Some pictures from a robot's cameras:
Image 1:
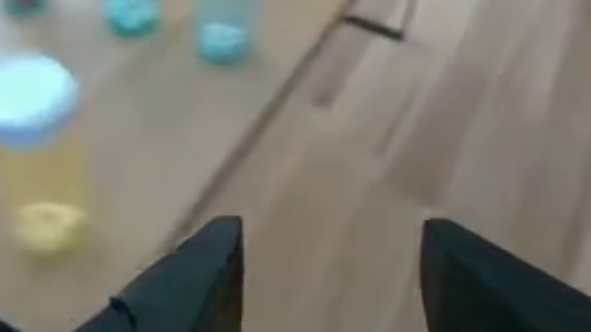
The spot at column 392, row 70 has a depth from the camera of 50.8 cm.
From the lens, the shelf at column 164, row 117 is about 25.0 cm away.
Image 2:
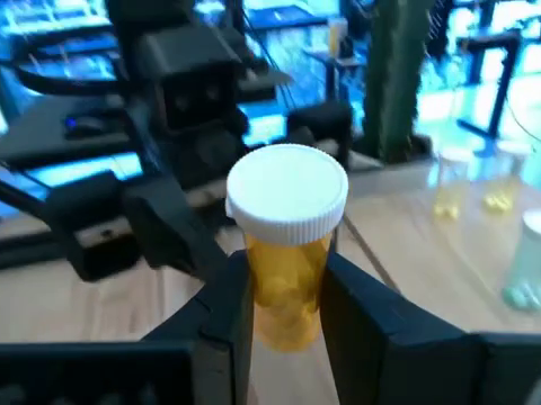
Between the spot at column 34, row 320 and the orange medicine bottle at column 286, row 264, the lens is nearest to the orange medicine bottle at column 286, row 264.
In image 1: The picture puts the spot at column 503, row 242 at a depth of 41.4 cm.
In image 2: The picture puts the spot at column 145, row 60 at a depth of 20.3 cm.
